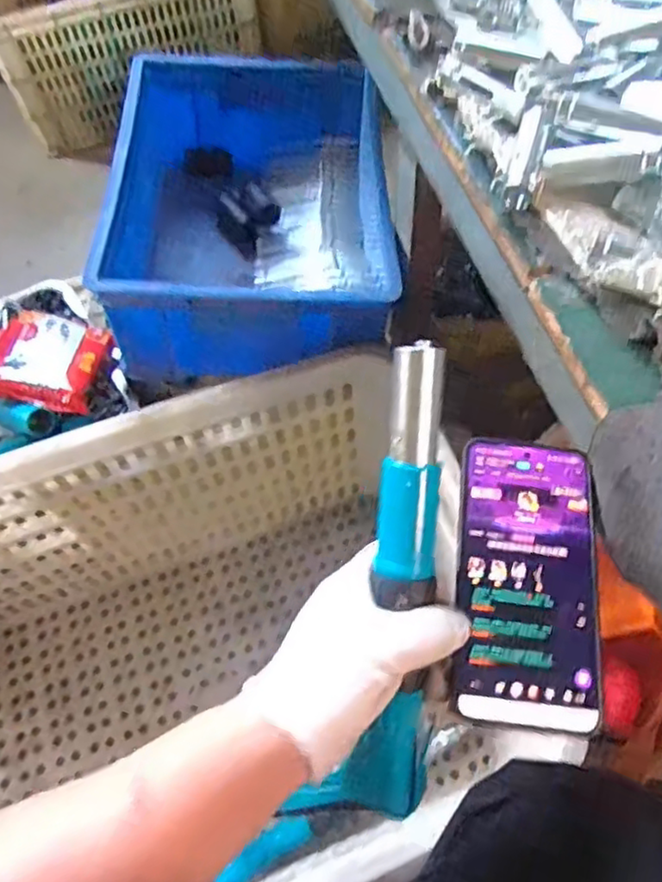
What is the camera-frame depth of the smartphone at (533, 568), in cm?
36.8
